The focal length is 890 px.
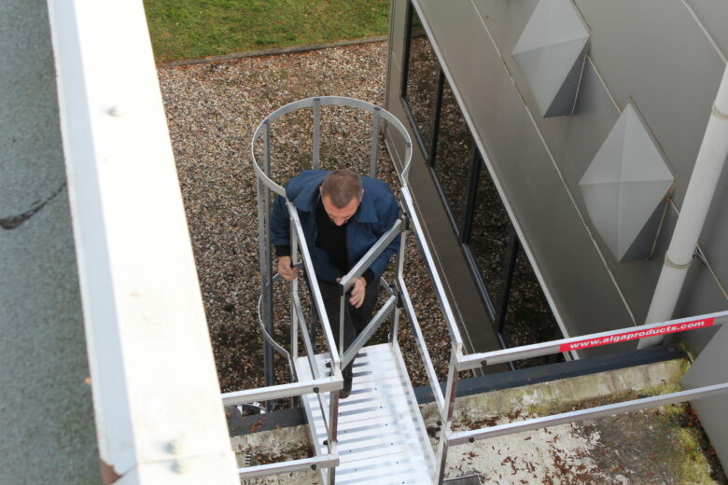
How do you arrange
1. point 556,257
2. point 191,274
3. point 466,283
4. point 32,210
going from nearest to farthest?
point 191,274 < point 32,210 < point 556,257 < point 466,283

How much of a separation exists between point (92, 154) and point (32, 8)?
1.27m

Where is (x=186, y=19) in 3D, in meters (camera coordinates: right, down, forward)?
(-3.00, -3.78, 14.97)

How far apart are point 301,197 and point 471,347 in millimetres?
4865

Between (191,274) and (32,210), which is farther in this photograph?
(32,210)

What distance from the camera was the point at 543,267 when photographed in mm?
7676

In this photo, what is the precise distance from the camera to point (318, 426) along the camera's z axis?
17.1 ft

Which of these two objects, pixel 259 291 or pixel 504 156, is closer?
pixel 504 156

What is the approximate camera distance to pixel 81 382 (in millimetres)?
2326

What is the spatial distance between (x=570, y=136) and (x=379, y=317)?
221 cm

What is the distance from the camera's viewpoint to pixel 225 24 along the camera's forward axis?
14828mm

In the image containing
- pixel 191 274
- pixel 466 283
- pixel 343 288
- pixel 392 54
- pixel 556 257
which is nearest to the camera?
pixel 191 274

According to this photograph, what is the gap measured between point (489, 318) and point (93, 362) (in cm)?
738

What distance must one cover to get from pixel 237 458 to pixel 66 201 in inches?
109

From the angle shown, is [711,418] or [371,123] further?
[371,123]

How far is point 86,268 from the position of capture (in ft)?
7.28

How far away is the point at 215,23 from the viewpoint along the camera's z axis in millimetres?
14852

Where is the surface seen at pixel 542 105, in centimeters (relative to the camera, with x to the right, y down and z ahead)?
(134, -103, 666)

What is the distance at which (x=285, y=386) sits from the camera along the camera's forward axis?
12.6ft

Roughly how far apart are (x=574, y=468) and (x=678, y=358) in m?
1.04

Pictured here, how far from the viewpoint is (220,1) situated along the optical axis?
1526 cm

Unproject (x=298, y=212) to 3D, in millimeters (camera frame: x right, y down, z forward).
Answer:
(-421, -194, 5672)

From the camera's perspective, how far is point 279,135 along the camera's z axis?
12891 millimetres
